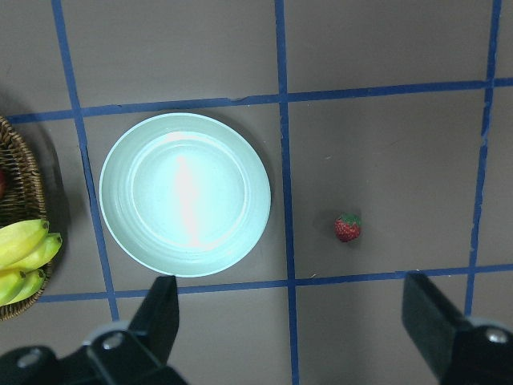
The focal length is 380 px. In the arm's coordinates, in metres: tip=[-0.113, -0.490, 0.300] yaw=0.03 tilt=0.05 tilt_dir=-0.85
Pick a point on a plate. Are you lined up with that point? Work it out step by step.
Plate: pixel (186, 192)
Going straight down, the gripper lands at: (269, 162)
Gap right in the picture: about -0.101 m
Gap up in the picture: about -0.032 m
Picture right, in the arm's axes = (cos(yaw), sin(yaw)) = (cos(0.03), sin(0.03)) = (1.000, 0.030)
Picture up, in the arm's axes = (-sin(yaw), cos(yaw)) = (-0.030, 1.000)
Move = gap right * picture right + gap up * picture up = -0.101 * (1.000, 0.030) + (-0.032) * (-0.030, 1.000) = (-0.100, -0.035) m
New position = tip + move = (-0.113, -0.490) + (-0.100, -0.035) = (-0.213, -0.525) m
Distance to move = sqrt((-0.100)^2 + (-0.035)^2) = 0.106 m
Lined up (within 0.02 m)? 0.106 >= 0.02, so no
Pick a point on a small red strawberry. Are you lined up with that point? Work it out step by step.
Small red strawberry: pixel (348, 224)
Going straight down, the gripper lands at: (269, 162)
Gap right in the picture: about 0.092 m
Gap up in the picture: about -0.073 m
Picture right, in the arm's axes = (cos(yaw), sin(yaw)) = (cos(0.03), sin(0.03)) = (1.000, 0.030)
Picture up, in the arm's axes = (-sin(yaw), cos(yaw)) = (-0.030, 1.000)
Move = gap right * picture right + gap up * picture up = 0.092 * (1.000, 0.030) + (-0.073) * (-0.030, 1.000) = (0.094, -0.070) m
New position = tip + move = (-0.113, -0.490) + (0.094, -0.070) = (-0.019, -0.560) m
Distance to move = sqrt(0.094^2 + (-0.070)^2) = 0.117 m
Lined up (within 0.02 m)? 0.117 >= 0.02, so no
